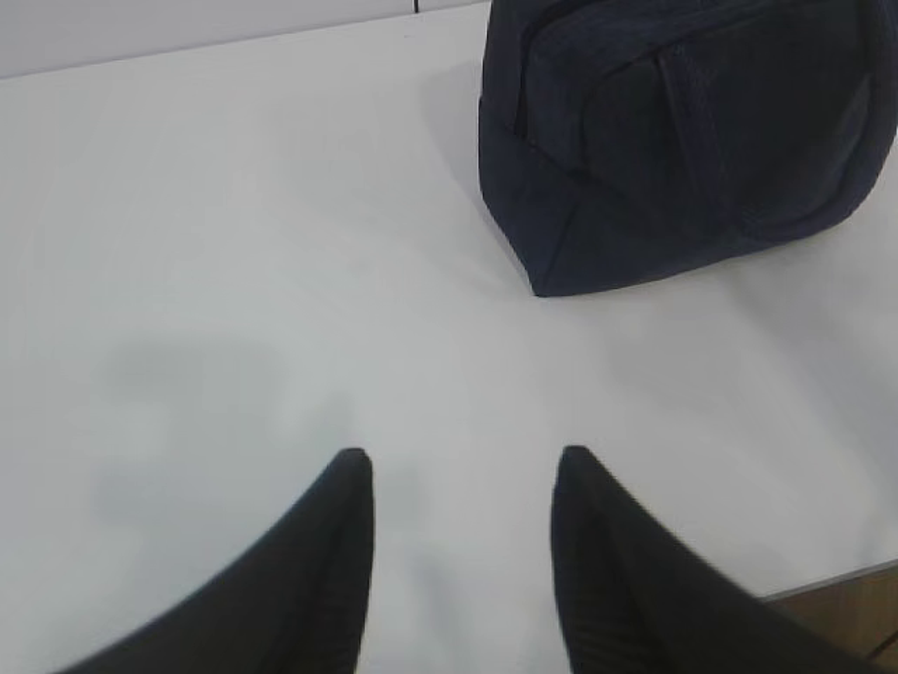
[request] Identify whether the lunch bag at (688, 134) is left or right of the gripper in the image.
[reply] right
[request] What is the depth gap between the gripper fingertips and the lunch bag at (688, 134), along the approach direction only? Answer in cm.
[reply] 23
